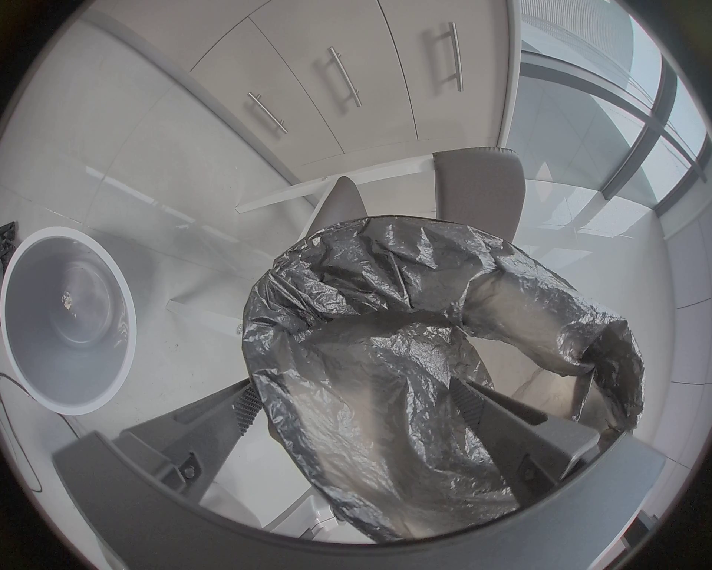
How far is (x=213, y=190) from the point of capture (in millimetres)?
462

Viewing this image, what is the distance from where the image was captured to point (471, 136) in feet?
1.231

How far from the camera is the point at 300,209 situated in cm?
84.6

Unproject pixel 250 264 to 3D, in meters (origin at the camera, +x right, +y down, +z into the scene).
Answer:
(-0.373, -0.075, 0.626)

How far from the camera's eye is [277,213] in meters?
0.717

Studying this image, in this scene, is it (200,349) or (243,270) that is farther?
(243,270)

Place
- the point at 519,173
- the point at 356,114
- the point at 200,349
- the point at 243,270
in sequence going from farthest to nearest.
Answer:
1. the point at 243,270
2. the point at 200,349
3. the point at 356,114
4. the point at 519,173

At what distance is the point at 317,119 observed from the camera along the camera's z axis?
40.4 cm

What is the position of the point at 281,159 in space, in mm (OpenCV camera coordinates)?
(-255, -431, 558)

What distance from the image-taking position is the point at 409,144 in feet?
1.488

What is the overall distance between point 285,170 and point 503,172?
2.297 ft

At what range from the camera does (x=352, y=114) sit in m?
0.381

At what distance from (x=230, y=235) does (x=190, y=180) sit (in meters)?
0.210

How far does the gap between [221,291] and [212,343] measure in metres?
0.166

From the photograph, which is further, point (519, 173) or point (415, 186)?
point (415, 186)

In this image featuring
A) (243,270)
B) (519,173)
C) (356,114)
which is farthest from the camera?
(243,270)

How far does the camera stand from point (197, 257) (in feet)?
1.464

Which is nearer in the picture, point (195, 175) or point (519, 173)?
point (519, 173)

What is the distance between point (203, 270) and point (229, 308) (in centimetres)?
15.1

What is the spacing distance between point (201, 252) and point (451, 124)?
0.755 meters

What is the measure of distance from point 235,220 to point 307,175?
0.304m

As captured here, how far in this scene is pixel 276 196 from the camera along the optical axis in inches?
18.32

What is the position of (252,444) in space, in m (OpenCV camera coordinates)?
(-0.429, 0.657, 0.587)
